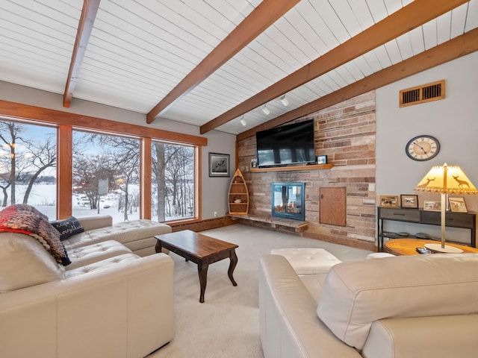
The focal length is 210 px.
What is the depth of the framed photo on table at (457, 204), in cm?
281.4
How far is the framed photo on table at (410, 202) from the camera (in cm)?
319.1
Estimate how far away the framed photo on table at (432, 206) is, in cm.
301.0
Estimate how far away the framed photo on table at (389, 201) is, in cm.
333.4
